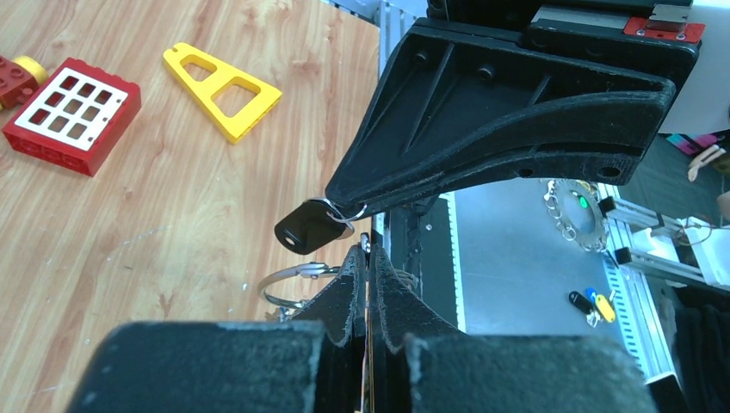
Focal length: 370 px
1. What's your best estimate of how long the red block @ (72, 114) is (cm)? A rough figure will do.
Roughly 10 centimetres.
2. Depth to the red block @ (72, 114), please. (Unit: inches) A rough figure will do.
Roughly 13 inches.
